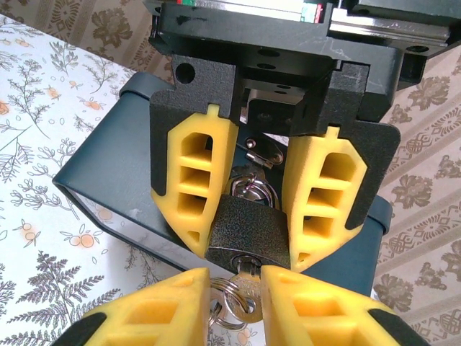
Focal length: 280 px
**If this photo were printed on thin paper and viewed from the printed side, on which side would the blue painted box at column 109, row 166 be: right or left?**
left

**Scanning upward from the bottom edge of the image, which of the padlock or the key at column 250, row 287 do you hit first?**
the key

